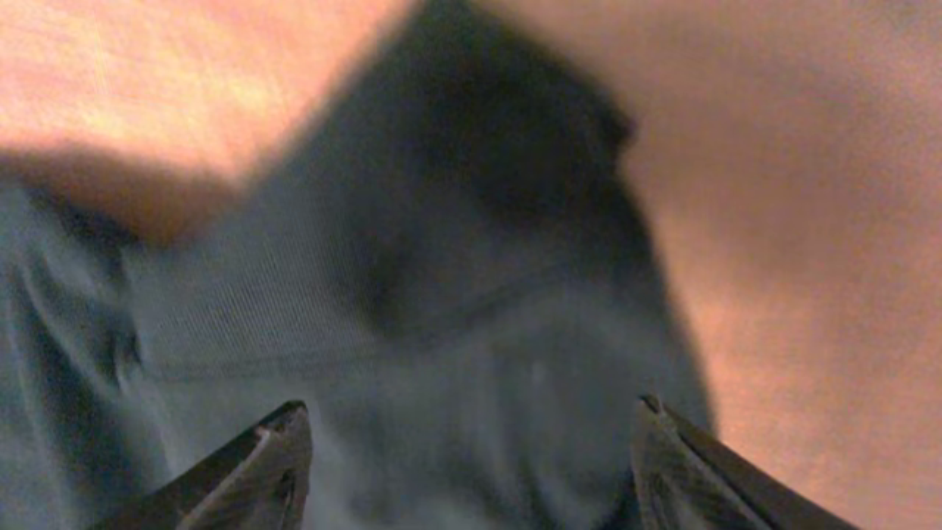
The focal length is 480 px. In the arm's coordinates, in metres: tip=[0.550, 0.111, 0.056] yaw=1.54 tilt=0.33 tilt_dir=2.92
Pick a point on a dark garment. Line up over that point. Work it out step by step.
Dark garment: pixel (423, 289)
Spot straight below the gripper: (456, 359)
Offset right in the image: about -0.010 m
Offset up in the image: about 0.022 m
Image right, in the arm's axes = (cos(yaw), sin(yaw)) = (cos(1.54), sin(1.54)) = (0.031, 1.000)
Image up, in the arm's axes = (-sin(yaw), cos(yaw)) = (-1.000, 0.031)
Move = offset right * image right + offset up * image up = -0.010 * (0.031, 1.000) + 0.022 * (-1.000, 0.031) = (-0.022, -0.009) m
New position = tip + move = (0.550, 0.111) + (-0.022, -0.009) = (0.528, 0.102) m
Distance to move = sqrt((-0.022)^2 + (-0.009)^2) = 0.024 m
Lined up before the move (within 0.02 m)? 0.024 >= 0.02, so no
